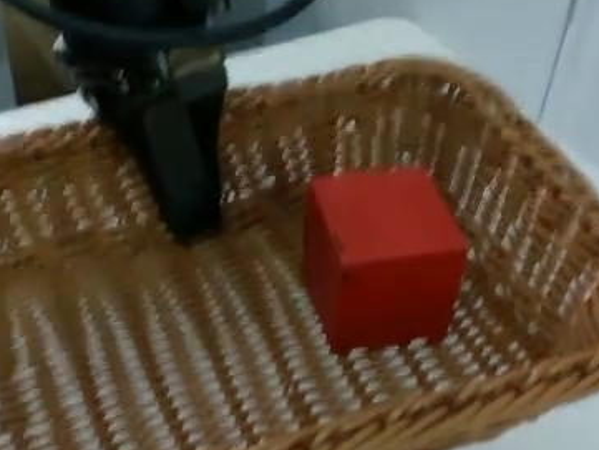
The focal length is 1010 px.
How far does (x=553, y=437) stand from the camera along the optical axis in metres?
0.673

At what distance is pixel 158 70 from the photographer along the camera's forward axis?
0.413 meters

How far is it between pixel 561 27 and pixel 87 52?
61.1 centimetres

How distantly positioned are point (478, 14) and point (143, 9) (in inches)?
25.80

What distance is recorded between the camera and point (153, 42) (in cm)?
40.1

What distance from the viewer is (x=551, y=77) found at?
945mm

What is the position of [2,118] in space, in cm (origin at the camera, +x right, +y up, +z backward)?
(-26.4, 9.5, -89.8)

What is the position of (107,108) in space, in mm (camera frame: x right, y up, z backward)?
(-79, 48, -414)

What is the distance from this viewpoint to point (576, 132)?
93.8cm

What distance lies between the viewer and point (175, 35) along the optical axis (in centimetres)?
40.7

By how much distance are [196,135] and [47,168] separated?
98mm

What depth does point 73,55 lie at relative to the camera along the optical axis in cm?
40.4

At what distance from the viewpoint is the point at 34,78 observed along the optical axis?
2.276 meters

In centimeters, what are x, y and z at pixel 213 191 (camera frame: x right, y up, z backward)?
(-3.8, 1.5, -44.4)

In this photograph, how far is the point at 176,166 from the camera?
42.8 centimetres
